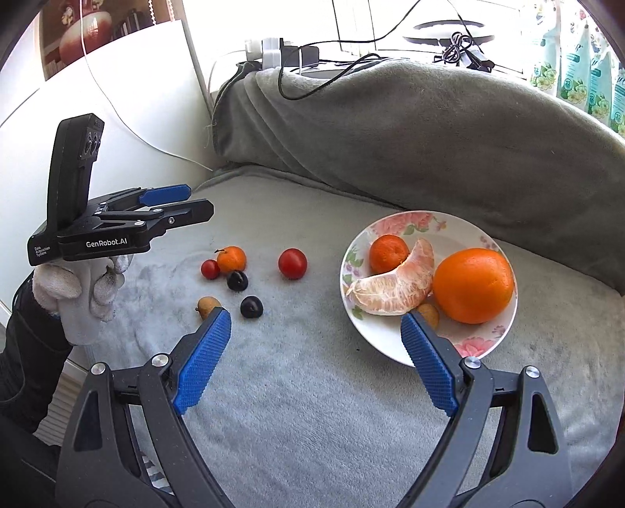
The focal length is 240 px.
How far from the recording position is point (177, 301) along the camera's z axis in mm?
262

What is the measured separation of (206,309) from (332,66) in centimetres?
38.6

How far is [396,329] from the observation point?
7.37 inches

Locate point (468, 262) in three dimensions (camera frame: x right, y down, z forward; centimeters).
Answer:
(12.1, 1.2, 16.1)

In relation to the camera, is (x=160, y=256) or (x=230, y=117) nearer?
(x=160, y=256)

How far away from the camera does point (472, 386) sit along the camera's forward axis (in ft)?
0.180

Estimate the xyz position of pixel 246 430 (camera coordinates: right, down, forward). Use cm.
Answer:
(-5.6, 15.2, 15.0)

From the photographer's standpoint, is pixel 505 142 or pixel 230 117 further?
pixel 230 117

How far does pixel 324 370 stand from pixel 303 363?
2.0 centimetres

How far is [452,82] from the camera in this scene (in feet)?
0.546

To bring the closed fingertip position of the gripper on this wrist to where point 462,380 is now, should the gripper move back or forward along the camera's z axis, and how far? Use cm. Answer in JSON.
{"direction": "back", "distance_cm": 6.9}

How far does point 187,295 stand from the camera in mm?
267

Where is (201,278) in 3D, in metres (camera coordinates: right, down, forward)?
(-0.146, 0.041, 0.286)

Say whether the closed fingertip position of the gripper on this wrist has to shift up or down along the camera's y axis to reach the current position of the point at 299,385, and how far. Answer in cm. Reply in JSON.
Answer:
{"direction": "down", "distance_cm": 8.0}

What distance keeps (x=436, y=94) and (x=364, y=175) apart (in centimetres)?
15.2

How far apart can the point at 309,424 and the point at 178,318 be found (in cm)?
18.9

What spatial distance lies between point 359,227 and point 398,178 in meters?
0.081

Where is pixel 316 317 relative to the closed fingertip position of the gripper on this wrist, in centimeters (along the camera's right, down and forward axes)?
(0.1, 3.1, 9.6)

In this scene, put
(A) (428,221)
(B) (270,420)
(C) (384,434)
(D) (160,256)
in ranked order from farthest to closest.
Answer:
(D) (160,256) > (A) (428,221) > (B) (270,420) > (C) (384,434)

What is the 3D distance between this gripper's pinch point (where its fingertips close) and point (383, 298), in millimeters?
78

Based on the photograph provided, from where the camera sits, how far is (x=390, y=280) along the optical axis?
0.192m

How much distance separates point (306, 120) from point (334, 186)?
11.5 centimetres

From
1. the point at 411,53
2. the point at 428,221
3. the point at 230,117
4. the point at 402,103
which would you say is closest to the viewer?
the point at 402,103

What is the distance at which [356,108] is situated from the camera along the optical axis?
0.782 feet

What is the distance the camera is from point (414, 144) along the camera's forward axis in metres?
0.231

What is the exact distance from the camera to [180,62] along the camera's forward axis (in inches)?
12.57

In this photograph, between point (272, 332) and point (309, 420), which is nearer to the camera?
point (309, 420)
